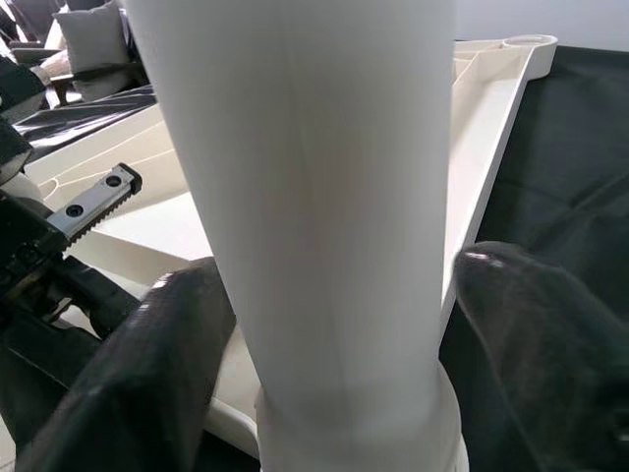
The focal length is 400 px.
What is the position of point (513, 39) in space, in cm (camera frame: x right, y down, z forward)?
(22.2, -21.4, 44.4)

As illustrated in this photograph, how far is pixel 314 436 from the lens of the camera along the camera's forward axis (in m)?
0.081

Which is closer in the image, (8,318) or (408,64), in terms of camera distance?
(408,64)

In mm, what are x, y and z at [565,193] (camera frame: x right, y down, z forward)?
(158, -24, 250)

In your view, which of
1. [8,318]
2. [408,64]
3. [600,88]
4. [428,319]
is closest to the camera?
[408,64]

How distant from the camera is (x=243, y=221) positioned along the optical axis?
61 mm

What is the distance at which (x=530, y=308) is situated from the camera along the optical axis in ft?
0.226

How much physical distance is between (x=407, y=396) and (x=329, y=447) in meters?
0.019

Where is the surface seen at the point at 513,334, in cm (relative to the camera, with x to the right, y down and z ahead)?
(3.6, 1.9, 7.2)

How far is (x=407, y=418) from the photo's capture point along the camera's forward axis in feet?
0.266

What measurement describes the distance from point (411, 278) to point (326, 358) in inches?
0.81

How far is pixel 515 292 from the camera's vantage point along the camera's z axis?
0.073 metres

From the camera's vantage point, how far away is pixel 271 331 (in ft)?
0.233

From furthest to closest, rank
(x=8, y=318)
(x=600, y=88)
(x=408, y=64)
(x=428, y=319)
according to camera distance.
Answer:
(x=600, y=88) → (x=8, y=318) → (x=428, y=319) → (x=408, y=64)

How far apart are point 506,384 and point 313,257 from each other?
1.74 inches

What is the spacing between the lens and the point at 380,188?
2.27 inches

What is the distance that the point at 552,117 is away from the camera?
35.0cm

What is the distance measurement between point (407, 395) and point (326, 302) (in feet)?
0.099

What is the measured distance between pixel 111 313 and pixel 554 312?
0.136 metres

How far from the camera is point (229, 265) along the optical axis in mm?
67

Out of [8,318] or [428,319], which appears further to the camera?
[8,318]
